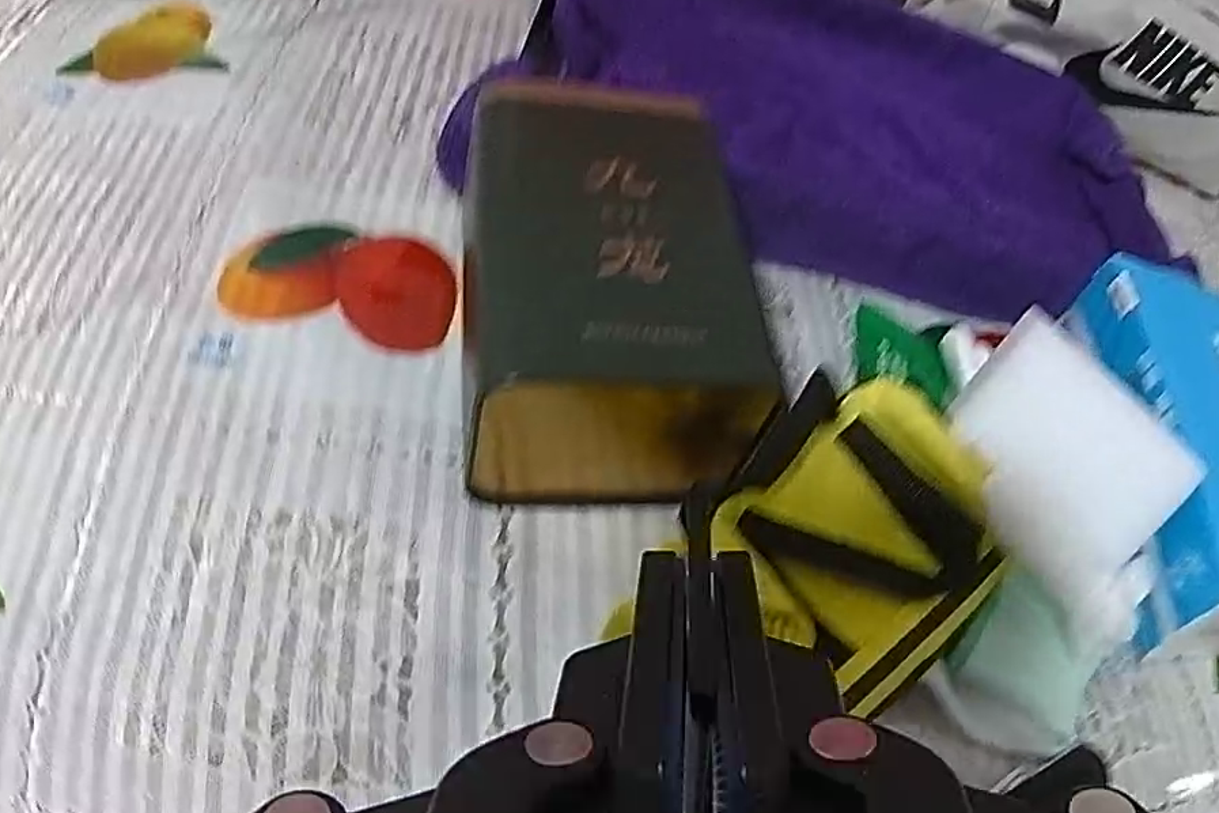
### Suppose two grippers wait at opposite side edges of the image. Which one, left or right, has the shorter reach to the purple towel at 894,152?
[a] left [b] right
[b]

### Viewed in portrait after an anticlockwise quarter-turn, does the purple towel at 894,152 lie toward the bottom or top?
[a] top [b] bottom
[a]

